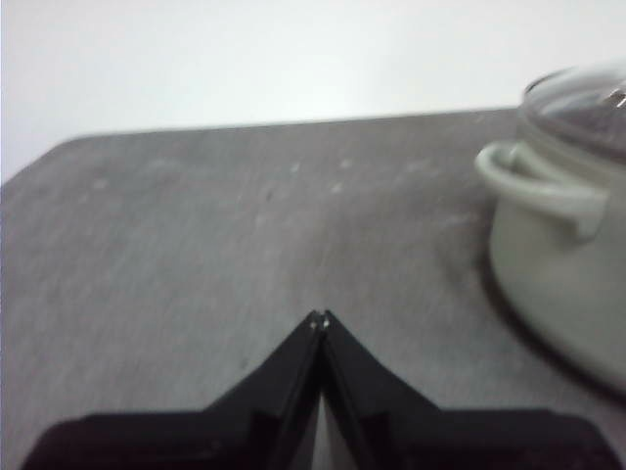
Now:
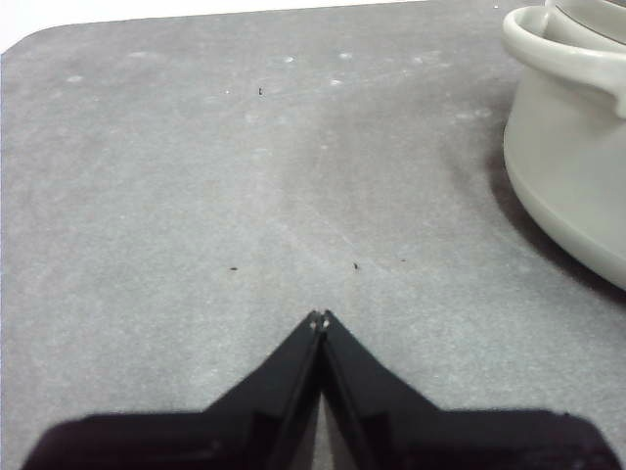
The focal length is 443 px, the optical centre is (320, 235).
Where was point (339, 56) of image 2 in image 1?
[340, 165]
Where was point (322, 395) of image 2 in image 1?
on the gripper
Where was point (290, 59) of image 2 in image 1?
[296, 168]
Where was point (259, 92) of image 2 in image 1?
[268, 197]
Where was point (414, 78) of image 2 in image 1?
[407, 185]
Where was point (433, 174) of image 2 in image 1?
[428, 274]
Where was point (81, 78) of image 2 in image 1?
[107, 184]
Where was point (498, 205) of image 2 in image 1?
[489, 303]
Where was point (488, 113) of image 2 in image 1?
[476, 217]
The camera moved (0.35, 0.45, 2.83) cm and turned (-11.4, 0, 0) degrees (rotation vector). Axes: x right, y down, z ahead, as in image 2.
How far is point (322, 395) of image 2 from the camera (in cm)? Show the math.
In image 1: it moves with the camera, so can't triangulate
Estimated depth ≈ 12.0 cm
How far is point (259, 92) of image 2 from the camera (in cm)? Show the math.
In image 1: (268, 197)
Lens distortion: small
Without the rotation = (268, 197) rotated by (11.4, 0, 0) degrees = (266, 105)
Parallax in y = 105 − 92 = 13 px
Pixels from centre = 105 − 235 = -130 px
Depth = (focal length × move down − pixels from centre × move ahead) ÷ parallax = (443 × 0.45 − (-130) × 2.83) ÷ 13 = (199.35 − (-367.9)) ÷ 13 = 567.25 ÷ 13 = 43.6 cm
